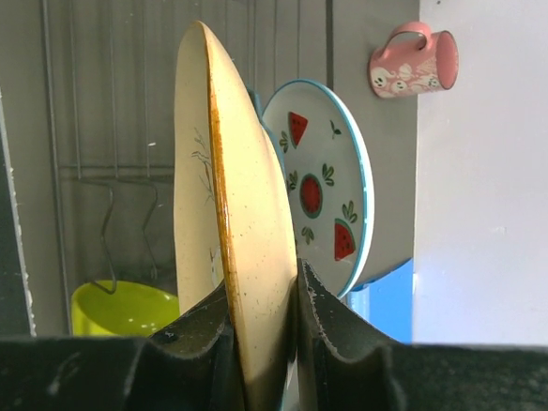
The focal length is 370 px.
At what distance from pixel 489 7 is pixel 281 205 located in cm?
74.5

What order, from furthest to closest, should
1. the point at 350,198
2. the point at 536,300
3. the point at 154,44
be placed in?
1. the point at 536,300
2. the point at 154,44
3. the point at 350,198

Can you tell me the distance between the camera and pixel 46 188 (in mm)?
308

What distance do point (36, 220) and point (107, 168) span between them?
0.07 m

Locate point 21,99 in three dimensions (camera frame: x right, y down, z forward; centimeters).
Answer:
(-19.8, -8.3, 29.3)

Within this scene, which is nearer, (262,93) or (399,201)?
(262,93)

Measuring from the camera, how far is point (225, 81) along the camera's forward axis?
0.347 ft

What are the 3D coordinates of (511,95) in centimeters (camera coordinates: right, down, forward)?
(42.1, -19.5, 63.7)

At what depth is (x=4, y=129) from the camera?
0.29 meters

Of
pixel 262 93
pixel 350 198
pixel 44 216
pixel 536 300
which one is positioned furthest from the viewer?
pixel 536 300

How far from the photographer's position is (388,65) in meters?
0.58

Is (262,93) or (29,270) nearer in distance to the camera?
(29,270)

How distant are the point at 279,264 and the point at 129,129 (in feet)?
0.97

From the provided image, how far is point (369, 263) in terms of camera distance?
66.8cm

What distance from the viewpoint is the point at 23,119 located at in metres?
0.29

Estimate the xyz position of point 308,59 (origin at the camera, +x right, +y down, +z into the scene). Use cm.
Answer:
(4.8, -20.3, 51.6)

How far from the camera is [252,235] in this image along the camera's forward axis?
0.10m

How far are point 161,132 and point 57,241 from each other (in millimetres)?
139

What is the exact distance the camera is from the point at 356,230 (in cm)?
27.8

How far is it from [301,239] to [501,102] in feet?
1.74

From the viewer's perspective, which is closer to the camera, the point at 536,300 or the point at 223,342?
the point at 223,342

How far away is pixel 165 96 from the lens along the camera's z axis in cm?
37.5

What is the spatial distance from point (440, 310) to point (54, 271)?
0.73 meters
